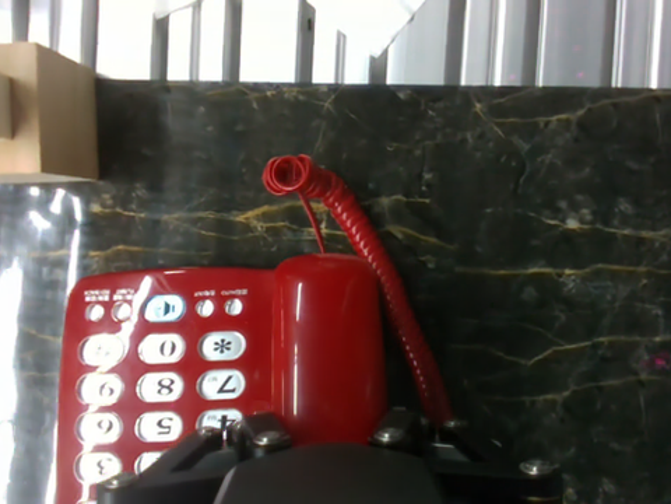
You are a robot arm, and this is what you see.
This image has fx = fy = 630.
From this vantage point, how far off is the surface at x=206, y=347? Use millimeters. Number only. 314
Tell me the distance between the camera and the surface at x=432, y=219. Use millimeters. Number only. 336
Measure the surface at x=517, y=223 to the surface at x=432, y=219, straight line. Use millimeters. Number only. 45
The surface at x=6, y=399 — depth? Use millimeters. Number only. 359
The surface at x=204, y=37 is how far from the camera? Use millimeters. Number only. 343
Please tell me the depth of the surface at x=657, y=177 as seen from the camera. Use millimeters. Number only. 326
